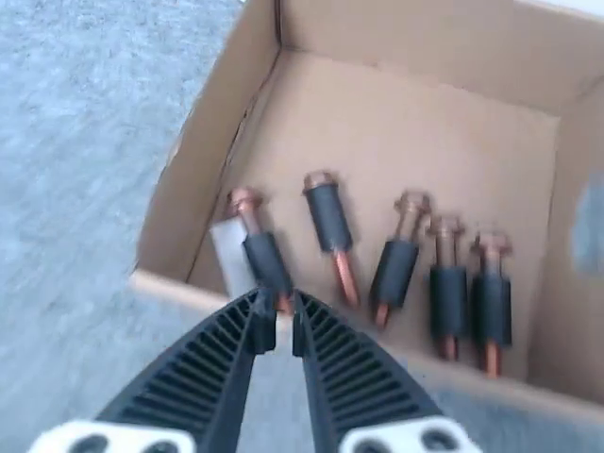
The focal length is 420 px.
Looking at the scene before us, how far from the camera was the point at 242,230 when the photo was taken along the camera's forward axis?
23.1cm

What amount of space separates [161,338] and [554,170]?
0.241m

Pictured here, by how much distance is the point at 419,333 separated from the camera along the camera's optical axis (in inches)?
8.70

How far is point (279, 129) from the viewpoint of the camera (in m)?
0.253

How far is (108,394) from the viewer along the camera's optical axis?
21.0 cm

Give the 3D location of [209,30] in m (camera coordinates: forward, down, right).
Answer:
(0.278, -0.128, -0.066)

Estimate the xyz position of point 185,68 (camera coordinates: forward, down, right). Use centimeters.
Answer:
(26.8, -9.9, -7.9)

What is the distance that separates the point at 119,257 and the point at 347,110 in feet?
0.510

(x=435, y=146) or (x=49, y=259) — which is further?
(x=435, y=146)

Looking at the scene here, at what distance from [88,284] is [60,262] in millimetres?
20

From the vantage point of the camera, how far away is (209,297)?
0.158 meters

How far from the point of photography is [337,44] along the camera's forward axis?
26.0 centimetres

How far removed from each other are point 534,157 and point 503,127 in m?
0.025

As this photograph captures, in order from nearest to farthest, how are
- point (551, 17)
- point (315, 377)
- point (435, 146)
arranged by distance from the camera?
point (315, 377) → point (551, 17) → point (435, 146)

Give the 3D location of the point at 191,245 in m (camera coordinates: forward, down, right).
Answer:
(0.218, 0.010, -0.061)

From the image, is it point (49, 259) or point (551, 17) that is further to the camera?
point (49, 259)

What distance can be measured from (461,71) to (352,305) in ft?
0.501

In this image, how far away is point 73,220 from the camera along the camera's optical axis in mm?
235

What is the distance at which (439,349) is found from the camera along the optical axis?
0.218 metres

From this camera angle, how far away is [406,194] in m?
0.240

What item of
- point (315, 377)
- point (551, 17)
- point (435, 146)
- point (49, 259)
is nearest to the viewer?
point (315, 377)

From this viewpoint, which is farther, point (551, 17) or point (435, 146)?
point (435, 146)

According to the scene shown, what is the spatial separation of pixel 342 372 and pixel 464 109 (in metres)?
0.215
